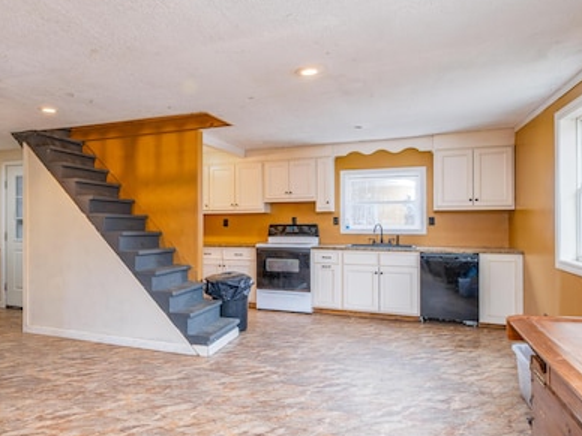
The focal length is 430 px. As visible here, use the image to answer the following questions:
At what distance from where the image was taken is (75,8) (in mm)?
2039

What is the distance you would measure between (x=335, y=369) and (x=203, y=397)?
4.07 ft

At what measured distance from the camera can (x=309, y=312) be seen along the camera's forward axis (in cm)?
599

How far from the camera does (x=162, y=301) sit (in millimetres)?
4119

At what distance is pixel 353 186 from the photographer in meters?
6.48

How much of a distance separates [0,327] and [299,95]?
173 inches

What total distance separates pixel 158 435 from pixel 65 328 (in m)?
2.64

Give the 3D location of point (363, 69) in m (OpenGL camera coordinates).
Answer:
(0.48, 1.04, -3.20)

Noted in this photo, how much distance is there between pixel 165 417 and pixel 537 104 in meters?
4.23

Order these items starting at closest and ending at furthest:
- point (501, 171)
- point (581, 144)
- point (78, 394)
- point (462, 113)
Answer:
point (78, 394) < point (581, 144) < point (462, 113) < point (501, 171)

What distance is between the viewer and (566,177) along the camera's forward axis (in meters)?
3.94

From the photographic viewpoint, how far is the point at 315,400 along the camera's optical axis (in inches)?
121

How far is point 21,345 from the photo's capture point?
4.05 m

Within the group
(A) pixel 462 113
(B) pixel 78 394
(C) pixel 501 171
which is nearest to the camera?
(B) pixel 78 394

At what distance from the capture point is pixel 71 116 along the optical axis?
405 cm

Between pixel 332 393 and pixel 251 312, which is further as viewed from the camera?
pixel 251 312

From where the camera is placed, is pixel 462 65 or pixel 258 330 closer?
pixel 462 65

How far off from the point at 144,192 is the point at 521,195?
4327mm

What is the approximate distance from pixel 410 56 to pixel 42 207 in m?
4.00

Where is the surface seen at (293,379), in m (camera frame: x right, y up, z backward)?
(0.00, -1.31, -3.46)

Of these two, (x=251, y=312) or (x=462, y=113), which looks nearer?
(x=462, y=113)

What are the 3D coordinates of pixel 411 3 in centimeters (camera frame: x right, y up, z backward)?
(56, 104, -227)

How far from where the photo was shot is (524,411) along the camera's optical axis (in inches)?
120
